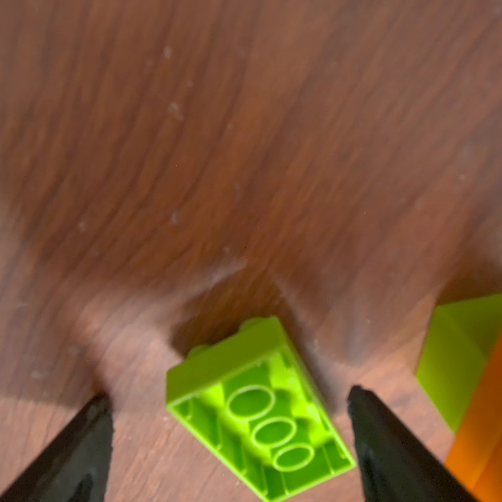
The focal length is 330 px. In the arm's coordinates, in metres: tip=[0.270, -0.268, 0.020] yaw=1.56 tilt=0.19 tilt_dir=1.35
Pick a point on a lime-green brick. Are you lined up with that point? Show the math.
Lime-green brick: pixel (261, 417)
Going straight down, the gripper lands at: (236, 402)
Gap right in the picture ≈ 0.007 m
Gap up in the picture ≈ -0.002 m
Picture right, in the arm's axes = (cos(yaw), sin(yaw)) = (cos(1.56), sin(1.56)) = (0.011, 1.000)
Picture up, in the arm's axes = (-sin(yaw), cos(yaw)) = (-1.000, 0.011)
Move = gap right × picture right + gap up × picture up = 0.007 × (0.011, 1.000) + (-0.002) × (-1.000, 0.011) = (0.002, 0.007) m
New position = tip + move = (0.270, -0.268) + (0.002, 0.007) = (0.272, -0.261) m
Length of the move = √(0.002² + 0.007²) = 0.007 m
Lined up (within 0.02 m)? 0.007 < 0.02, so yes
